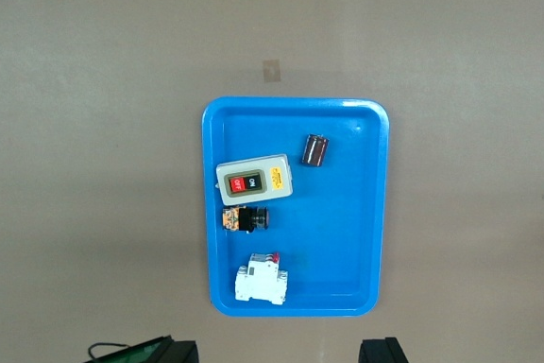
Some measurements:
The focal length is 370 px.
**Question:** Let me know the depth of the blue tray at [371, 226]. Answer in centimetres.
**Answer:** 56.3 cm

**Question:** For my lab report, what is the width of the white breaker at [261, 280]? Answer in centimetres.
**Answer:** 7.9 cm

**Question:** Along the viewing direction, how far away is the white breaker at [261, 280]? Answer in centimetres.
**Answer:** 55.6 cm

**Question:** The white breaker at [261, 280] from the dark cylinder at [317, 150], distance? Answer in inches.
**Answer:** 8.3 in

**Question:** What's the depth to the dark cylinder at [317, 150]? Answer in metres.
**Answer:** 0.524 m

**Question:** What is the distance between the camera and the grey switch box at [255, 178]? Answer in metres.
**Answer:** 0.499 m

